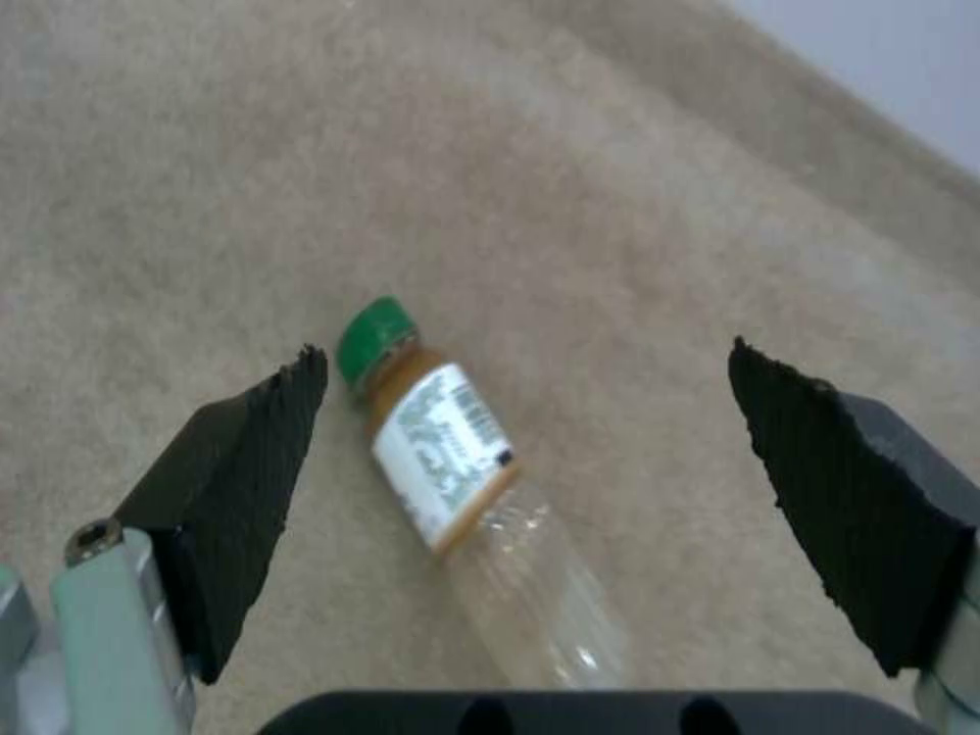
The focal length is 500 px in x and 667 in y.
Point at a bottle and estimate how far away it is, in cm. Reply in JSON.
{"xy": [449, 460], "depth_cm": 21.8}
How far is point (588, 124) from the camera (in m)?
0.40
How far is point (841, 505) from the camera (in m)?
0.09
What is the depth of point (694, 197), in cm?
41.1
